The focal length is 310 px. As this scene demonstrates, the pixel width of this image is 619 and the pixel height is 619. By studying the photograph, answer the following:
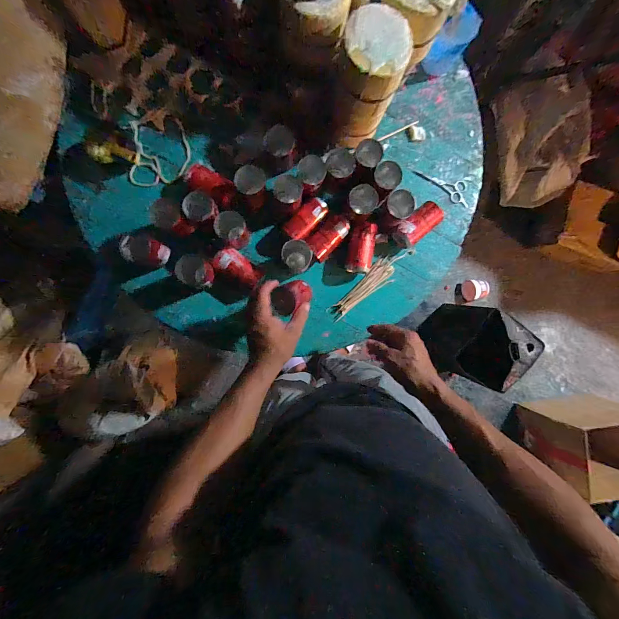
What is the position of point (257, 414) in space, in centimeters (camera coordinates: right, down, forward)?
(-7.7, 15.5, 46.1)

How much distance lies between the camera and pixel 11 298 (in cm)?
88.8

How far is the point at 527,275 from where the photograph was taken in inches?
59.07

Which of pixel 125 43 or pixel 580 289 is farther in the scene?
pixel 580 289

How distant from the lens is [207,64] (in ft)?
2.04

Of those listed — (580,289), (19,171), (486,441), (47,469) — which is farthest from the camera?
(580,289)

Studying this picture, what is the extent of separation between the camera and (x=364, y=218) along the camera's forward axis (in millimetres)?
611

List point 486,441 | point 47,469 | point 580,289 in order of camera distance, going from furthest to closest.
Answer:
point 580,289 → point 47,469 → point 486,441

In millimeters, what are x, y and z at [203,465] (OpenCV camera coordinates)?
(-133, 194, 390)

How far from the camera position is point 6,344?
2.916 ft

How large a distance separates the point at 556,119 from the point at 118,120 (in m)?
1.36

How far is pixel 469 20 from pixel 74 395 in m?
1.49

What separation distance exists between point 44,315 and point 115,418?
389 millimetres

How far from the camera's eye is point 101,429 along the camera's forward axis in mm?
1018

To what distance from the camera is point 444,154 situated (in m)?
0.69

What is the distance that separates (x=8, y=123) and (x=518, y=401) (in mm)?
1935

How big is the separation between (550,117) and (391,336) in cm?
114.7

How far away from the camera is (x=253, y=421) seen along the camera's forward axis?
457mm

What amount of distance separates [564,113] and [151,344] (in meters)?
1.75

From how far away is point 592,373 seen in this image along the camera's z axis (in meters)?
1.49

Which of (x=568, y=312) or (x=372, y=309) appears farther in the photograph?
(x=568, y=312)

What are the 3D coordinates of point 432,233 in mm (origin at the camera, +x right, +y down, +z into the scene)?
(262, -163, 670)

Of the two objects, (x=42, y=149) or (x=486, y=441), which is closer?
(x=486, y=441)
